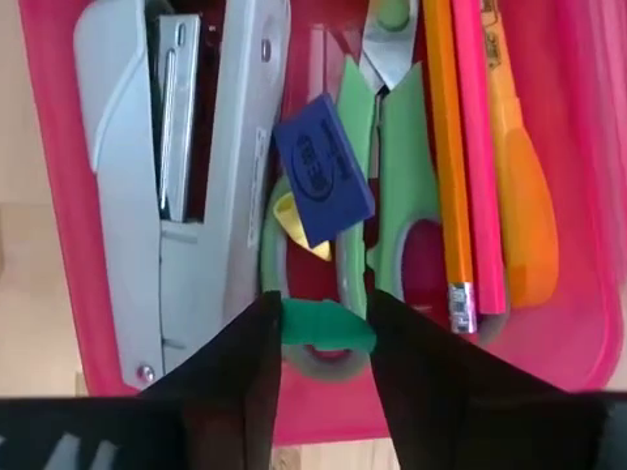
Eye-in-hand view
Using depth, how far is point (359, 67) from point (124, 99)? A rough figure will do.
~7 cm

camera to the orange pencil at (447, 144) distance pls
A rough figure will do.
~12 cm

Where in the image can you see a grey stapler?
(183, 170)

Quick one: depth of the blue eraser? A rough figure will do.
~12 cm

